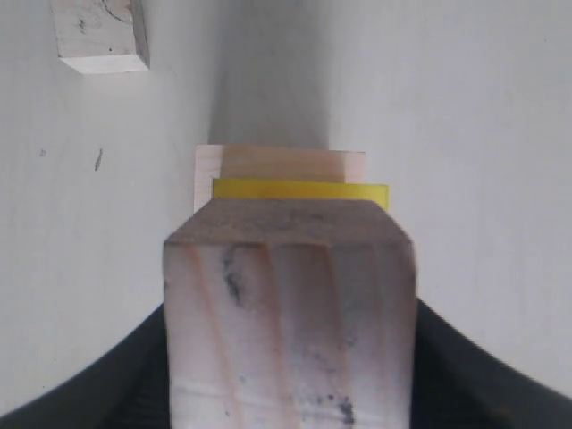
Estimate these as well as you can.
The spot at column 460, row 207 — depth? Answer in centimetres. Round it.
31 cm
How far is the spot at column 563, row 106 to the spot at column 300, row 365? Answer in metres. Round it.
0.33 m
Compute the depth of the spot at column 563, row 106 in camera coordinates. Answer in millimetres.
322 mm
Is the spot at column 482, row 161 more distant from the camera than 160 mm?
yes
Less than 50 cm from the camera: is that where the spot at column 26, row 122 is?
yes
